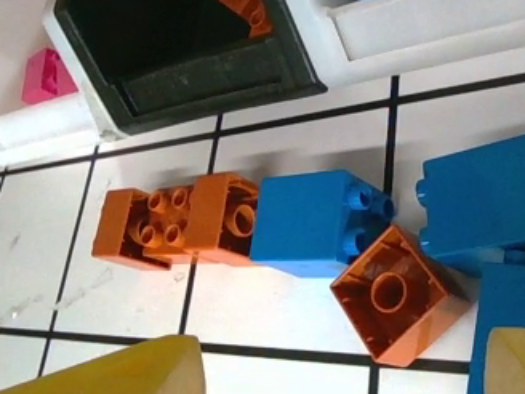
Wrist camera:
Question: is it lined up with the orange brick near 400,298 within 50 millimetres or not
(Y/N)
Answer: N

Question: Would a 60 millimetres advance of the TCP along its approach vector fall short of the blue brick near 319,218? (Y/N)
Answer: Y

Question: Is it a move to the right to line the TCP up with the pink lego? (Y/N)
Answer: N

Question: Report the distance the orange brick near 400,298 lies ahead of the fingertips along the gripper's heading. Roughly is fine. Spell it out.
Answer: ninety-three millimetres

Question: What forward advance puts the fingertips level with the pink lego? Roughly is fine. Spell it out.
Answer: two hundred eighty millimetres

